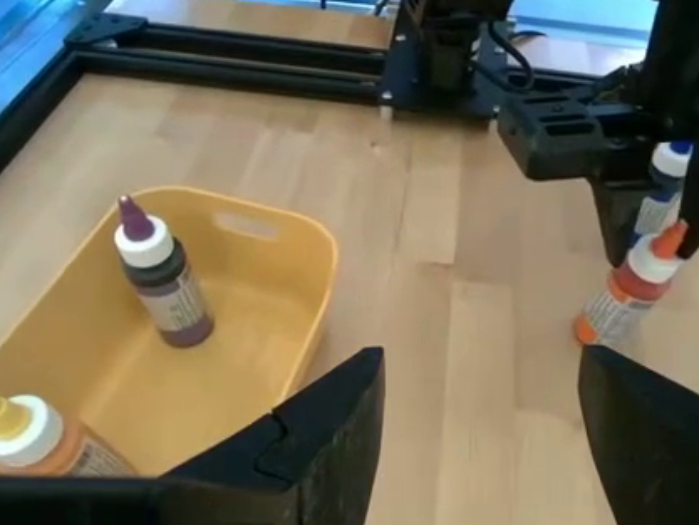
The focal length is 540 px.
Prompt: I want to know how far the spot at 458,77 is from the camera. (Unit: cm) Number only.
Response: 51

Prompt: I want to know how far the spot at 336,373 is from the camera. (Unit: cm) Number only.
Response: 9

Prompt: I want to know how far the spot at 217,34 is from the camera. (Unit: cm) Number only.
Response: 60

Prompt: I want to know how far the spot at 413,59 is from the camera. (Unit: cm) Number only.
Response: 55

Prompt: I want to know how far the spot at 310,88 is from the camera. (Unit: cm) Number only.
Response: 55

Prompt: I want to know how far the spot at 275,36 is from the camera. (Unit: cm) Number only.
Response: 63

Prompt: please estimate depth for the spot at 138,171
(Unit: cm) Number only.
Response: 49

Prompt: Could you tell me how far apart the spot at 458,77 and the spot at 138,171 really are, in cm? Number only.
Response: 30

